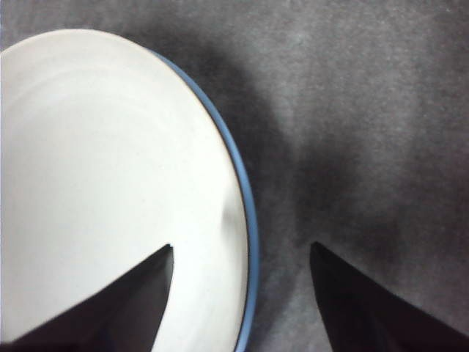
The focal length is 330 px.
<question>What's the depth to the white plate at (111,184)? Measure in metres. Use a full sentence.</question>
<answer>The z-distance from the camera to the white plate at (111,184) is 0.176 metres.</answer>
<question>what's the in-plane offset to the white plate at (111,184) from the tool tip's line
Measure in metres. Use a full sentence.</question>
<answer>The sideways and vertical offset from the gripper's axis to the white plate at (111,184) is 0.070 metres to the left and 0.004 metres up.</answer>
